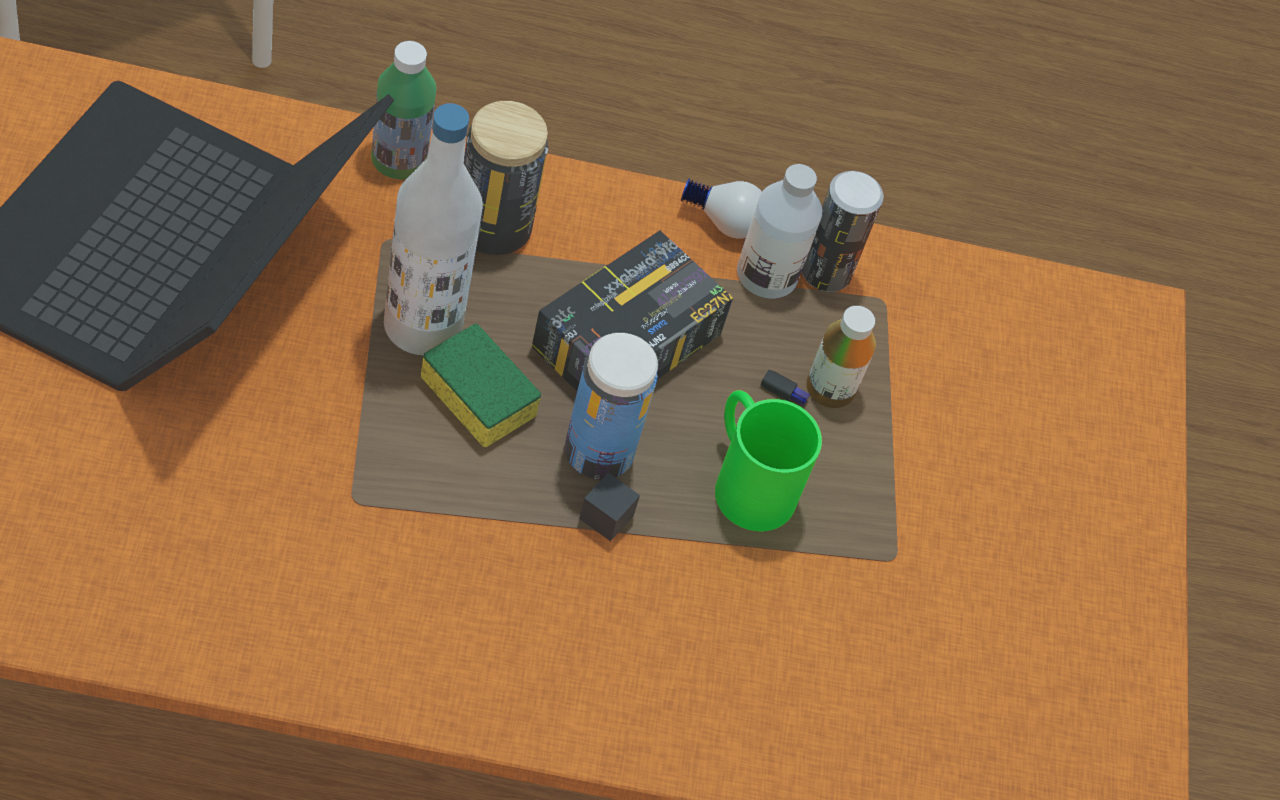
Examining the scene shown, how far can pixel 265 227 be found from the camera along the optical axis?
6.574 feet

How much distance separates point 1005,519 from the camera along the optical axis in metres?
2.085

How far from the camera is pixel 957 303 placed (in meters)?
2.222

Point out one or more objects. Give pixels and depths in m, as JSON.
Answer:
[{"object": "bulb", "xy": [725, 204], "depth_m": 2.183}]

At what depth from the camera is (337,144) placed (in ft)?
6.677

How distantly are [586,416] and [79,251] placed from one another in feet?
1.699

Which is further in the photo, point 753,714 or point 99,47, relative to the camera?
point 99,47

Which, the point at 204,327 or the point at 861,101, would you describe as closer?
the point at 204,327

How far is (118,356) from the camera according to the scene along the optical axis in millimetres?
2011

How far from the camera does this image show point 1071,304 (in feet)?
7.368

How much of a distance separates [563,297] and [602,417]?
0.171m

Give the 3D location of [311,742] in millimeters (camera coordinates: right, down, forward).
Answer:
(-397, 414, 2648)

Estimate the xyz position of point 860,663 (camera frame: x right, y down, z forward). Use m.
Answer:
(0.199, 0.237, 1.973)

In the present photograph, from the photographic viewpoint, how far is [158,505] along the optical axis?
1.947 m

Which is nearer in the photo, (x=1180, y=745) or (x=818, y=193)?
(x=1180, y=745)

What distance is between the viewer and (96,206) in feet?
6.896

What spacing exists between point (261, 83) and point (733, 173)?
0.707 metres

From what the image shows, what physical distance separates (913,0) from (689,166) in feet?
1.782
